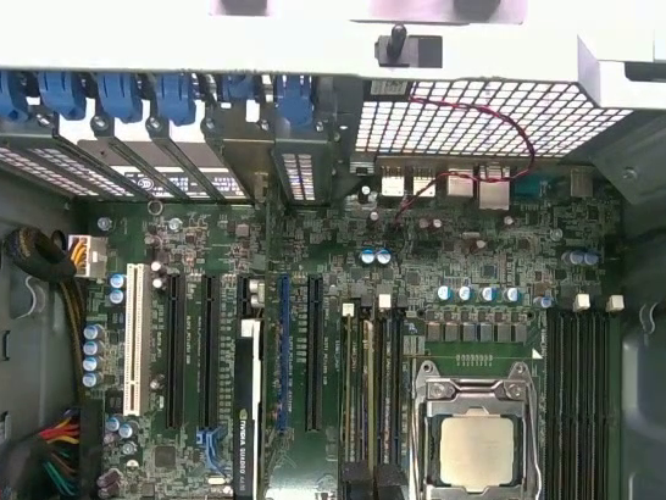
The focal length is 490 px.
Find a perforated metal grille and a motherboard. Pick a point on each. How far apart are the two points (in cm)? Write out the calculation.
Perforated metal grille: at (558, 116), depth ≈ 20.3 cm
Motherboard: at (351, 314), depth ≈ 26.9 cm
Gap across the image ≈ 12.1 cm
Depth gap = 26.9 - 20.3 = 6.6 cm
Distance = √(gap across the image² + depth gap²) = √(12.1² + 6.6²) = 13.8 cm
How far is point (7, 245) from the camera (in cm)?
22.2
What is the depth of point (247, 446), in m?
0.216
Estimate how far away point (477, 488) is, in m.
0.281
